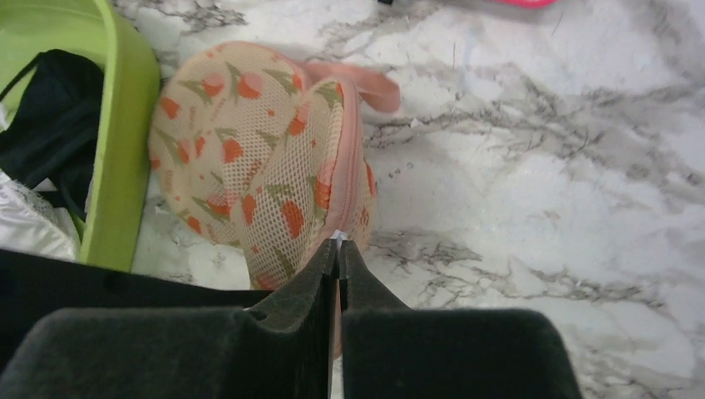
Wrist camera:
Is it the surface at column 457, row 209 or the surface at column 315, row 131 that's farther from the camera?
surface at column 457, row 209
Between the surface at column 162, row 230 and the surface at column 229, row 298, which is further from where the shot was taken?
surface at column 162, row 230
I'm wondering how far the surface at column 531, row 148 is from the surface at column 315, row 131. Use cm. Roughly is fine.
20
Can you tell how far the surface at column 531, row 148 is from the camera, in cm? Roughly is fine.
30
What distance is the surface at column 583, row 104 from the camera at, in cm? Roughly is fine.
29
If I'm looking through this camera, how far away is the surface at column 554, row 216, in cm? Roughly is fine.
30
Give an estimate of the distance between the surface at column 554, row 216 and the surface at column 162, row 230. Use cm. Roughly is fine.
38
